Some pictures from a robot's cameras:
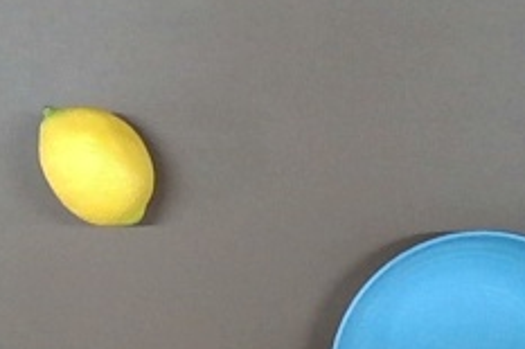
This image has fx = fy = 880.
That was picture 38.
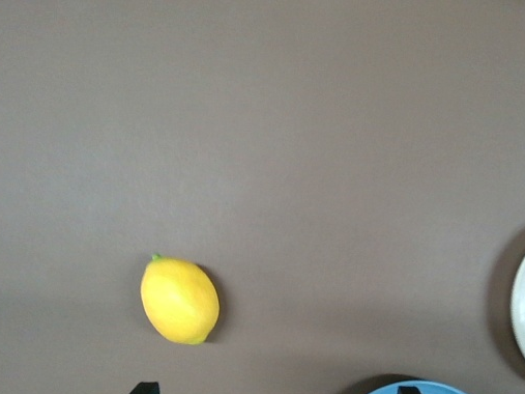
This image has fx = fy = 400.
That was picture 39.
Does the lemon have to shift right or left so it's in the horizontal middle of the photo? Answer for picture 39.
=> right
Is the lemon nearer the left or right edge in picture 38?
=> left
